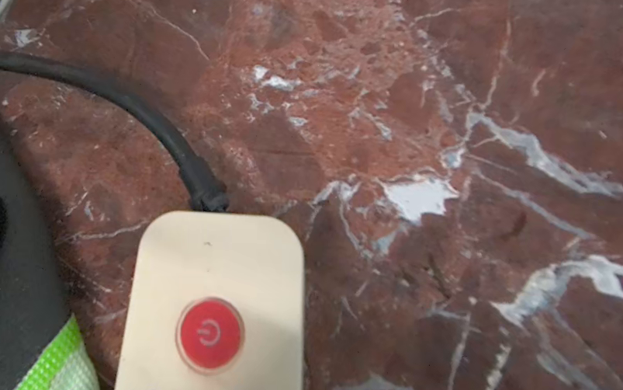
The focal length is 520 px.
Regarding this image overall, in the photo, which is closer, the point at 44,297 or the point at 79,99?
the point at 44,297

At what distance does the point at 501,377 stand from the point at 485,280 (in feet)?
0.080

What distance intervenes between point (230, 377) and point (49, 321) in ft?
0.196

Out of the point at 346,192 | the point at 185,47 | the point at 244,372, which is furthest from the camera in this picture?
the point at 185,47

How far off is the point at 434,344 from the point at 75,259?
0.114m

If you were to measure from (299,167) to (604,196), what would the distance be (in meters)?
0.092

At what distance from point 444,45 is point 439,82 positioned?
0.016 metres

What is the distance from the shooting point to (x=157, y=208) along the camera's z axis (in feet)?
0.586

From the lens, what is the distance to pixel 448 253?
177 mm

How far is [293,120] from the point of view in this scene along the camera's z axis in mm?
193

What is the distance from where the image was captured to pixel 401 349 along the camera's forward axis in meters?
0.166

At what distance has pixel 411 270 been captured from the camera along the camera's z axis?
0.175 m

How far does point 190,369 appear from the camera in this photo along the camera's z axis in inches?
5.18

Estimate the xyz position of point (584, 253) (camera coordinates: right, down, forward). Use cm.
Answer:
(7.6, 1.4, 17.9)

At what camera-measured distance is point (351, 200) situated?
182 millimetres

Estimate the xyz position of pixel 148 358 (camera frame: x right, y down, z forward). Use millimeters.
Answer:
(-42, 38, 132)

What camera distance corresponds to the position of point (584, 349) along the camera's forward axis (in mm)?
168

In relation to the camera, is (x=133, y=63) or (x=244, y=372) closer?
(x=244, y=372)

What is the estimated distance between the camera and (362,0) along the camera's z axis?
0.215 meters

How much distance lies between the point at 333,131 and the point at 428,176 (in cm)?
3.4

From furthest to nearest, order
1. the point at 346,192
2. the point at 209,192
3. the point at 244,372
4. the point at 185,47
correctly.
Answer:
the point at 185,47 → the point at 346,192 → the point at 209,192 → the point at 244,372

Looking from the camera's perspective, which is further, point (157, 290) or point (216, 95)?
point (216, 95)

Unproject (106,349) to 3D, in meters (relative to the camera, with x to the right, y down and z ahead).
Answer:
(-0.064, 0.045, 0.160)
